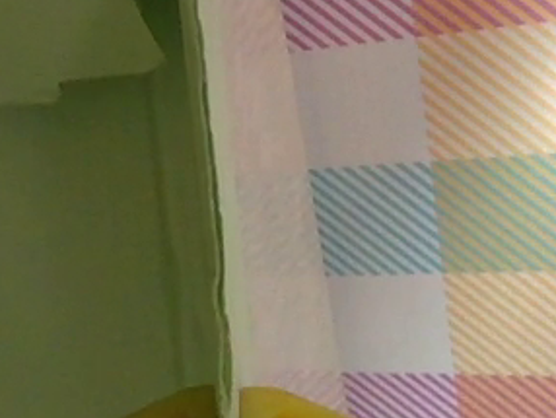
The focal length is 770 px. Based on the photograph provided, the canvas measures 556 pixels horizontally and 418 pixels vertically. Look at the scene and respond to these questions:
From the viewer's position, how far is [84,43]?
0.280 ft

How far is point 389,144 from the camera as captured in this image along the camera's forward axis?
0.534 metres

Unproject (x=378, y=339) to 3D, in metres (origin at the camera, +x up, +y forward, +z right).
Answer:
(-0.099, 0.604, 0.076)

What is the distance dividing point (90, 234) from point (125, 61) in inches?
1.37

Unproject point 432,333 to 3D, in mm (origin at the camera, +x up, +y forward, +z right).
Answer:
(-92, 591, 114)

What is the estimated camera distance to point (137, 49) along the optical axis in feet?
0.290

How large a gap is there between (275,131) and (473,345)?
24.4 cm

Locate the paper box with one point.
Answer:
[0, 315]

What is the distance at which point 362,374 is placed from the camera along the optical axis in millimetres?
621

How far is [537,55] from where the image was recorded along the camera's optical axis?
1.596ft

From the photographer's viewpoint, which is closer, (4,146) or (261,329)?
(4,146)

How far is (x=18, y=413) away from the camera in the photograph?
0.123 meters

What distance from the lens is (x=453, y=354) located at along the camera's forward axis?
0.595m

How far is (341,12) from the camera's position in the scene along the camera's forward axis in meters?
0.501

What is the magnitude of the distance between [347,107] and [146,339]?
42.7 centimetres

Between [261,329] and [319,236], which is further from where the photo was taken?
[319,236]

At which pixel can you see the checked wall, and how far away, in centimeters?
(543, 61), 48.7 centimeters

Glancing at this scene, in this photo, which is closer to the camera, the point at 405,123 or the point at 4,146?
the point at 4,146

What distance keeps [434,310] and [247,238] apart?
0.227 metres
